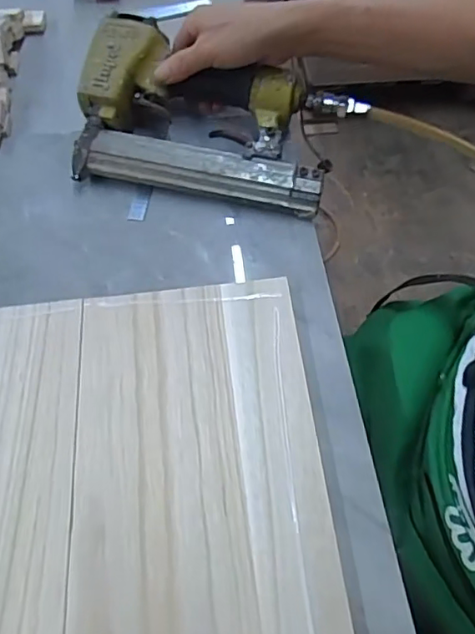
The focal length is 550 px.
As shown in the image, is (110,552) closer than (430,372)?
Yes

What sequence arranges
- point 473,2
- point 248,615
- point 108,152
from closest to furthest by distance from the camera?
point 248,615, point 473,2, point 108,152

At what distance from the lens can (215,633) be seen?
12.77 inches

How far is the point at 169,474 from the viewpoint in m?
0.364

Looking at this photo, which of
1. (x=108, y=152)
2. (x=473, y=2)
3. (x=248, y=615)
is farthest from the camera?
(x=108, y=152)

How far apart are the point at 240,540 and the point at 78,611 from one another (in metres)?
0.095

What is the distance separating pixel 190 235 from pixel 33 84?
0.836ft

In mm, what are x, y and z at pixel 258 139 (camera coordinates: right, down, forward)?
(18, -153, 455)

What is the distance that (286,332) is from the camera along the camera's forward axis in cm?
40.0

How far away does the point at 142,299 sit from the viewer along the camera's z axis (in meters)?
0.416

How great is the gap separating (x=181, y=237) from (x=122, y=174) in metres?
0.076

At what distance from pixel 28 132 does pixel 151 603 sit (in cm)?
40.4

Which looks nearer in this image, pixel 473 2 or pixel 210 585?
pixel 210 585

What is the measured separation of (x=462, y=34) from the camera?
0.384m

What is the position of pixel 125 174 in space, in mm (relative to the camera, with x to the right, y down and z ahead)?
(-94, -123, 455)

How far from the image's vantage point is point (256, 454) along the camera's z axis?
1.181ft

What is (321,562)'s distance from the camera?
34.0cm

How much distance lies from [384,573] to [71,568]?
17.9 cm

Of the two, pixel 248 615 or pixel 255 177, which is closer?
pixel 248 615

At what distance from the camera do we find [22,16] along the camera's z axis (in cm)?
54.8

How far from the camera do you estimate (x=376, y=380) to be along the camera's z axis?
17.52 inches

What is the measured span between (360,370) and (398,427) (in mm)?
52

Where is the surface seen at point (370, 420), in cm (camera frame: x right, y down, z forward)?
(10.0, 7.4, 42.8)
